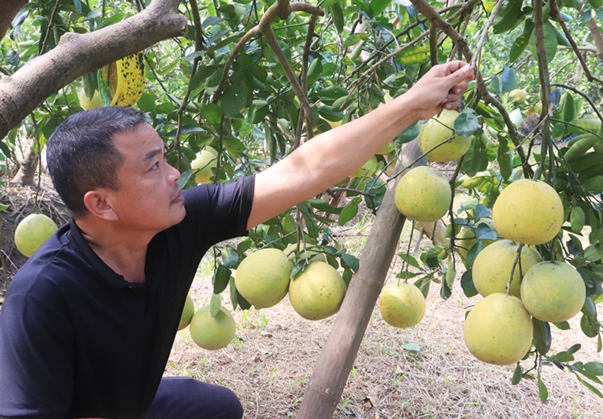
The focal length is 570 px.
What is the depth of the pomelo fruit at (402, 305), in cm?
166.6
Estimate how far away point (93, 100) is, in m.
2.123
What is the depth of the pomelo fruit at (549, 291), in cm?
103.4
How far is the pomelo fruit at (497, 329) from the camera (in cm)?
107.8
